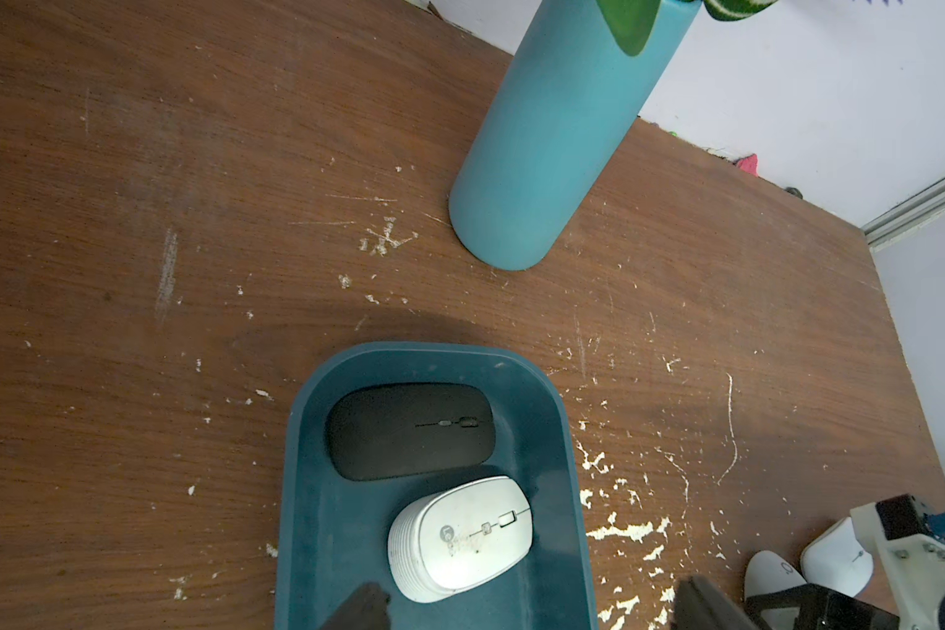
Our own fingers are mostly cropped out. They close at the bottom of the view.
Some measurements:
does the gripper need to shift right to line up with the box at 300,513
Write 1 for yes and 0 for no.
0

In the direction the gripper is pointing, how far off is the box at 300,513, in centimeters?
~9.4 cm

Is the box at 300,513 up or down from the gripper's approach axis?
down

